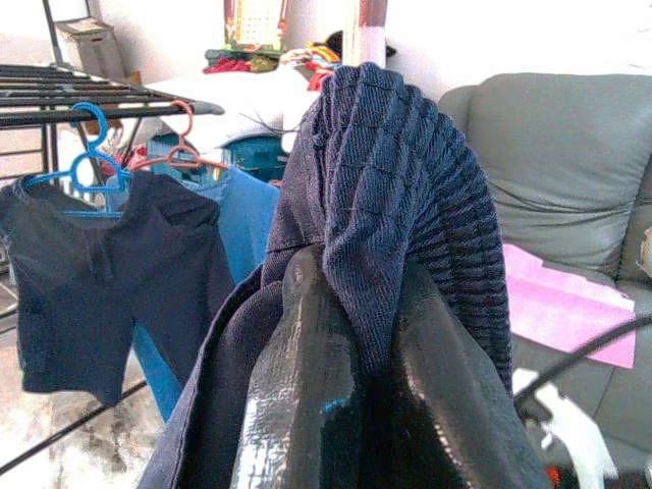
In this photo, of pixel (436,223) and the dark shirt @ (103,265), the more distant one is the dark shirt @ (103,265).
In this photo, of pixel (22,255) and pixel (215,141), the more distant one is pixel (215,141).
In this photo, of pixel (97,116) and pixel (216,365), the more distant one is pixel (97,116).
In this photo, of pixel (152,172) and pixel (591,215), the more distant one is pixel (591,215).
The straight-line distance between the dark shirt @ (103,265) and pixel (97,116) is 22.8 centimeters.
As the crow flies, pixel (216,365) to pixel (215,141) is 108.0 centimeters.
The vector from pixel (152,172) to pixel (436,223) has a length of 61.1 centimeters.
